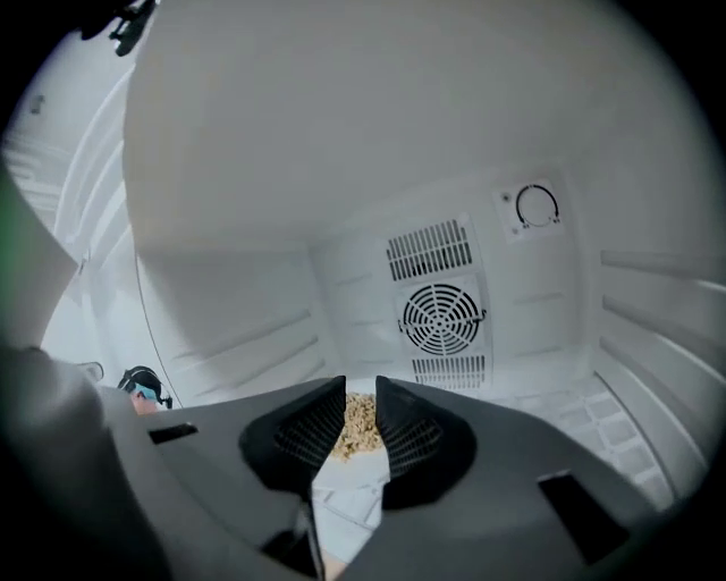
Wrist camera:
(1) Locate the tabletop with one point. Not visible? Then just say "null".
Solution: null
(2) Point to a fridge. Not visible? Then just say "null".
Solution: 228,170
(3) Give the depth of the spot at 352,364 relative to the camera. Report lengths in inches. A rough figure will do. Say it as you would aloud.
Solution: ten inches
(4) How far away from the viewer does the spot at 295,235 sit (inches)? A rough figure will do. Say it as you would aloud.
Solution: eight inches
